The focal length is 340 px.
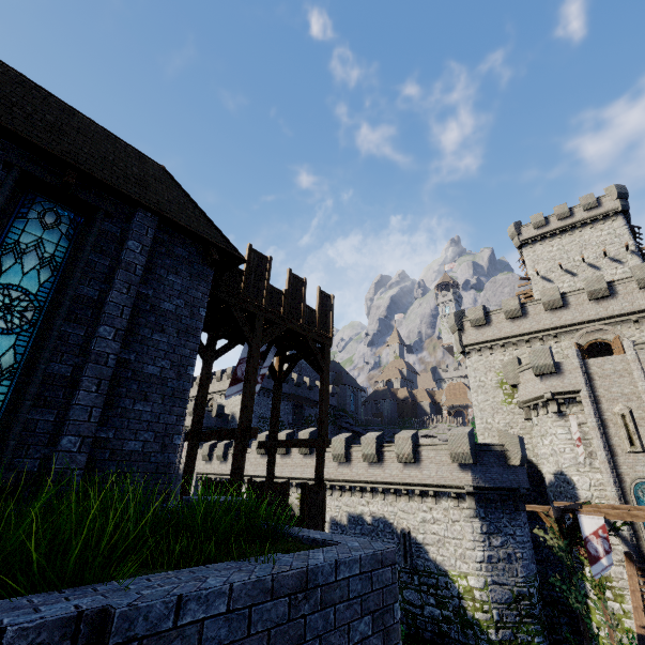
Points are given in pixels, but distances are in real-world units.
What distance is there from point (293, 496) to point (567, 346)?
86.3 feet

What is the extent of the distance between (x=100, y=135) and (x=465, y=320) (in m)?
31.7

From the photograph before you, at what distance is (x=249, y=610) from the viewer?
277 centimetres

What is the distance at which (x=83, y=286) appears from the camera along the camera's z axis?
642cm

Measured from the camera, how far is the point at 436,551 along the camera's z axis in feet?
72.8

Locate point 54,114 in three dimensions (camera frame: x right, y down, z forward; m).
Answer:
(-6.05, -4.67, 7.56)

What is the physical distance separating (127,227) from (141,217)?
0.36 meters

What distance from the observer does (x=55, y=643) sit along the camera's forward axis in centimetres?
196

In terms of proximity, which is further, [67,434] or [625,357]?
[625,357]

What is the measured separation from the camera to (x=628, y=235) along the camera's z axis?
36268 millimetres

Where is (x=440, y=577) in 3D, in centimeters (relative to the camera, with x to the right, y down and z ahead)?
(727, 1579, 2160)

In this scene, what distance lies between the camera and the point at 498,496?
866 inches

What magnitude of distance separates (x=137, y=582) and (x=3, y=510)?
3.77 m

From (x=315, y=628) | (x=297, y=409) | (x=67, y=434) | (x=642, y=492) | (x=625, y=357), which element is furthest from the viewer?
(x=297, y=409)

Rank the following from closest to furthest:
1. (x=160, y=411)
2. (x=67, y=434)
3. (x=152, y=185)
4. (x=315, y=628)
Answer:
(x=315, y=628)
(x=67, y=434)
(x=160, y=411)
(x=152, y=185)

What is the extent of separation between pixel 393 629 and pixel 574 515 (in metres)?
14.7

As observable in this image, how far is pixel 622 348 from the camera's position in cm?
2477

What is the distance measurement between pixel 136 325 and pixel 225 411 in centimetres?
4882

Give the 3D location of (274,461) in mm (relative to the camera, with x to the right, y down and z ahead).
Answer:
(-2115, 6037, 14973)

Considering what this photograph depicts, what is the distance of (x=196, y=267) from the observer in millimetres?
8643

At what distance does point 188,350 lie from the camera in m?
7.95

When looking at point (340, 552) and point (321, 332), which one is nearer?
point (340, 552)

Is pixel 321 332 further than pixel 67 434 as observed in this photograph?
Yes
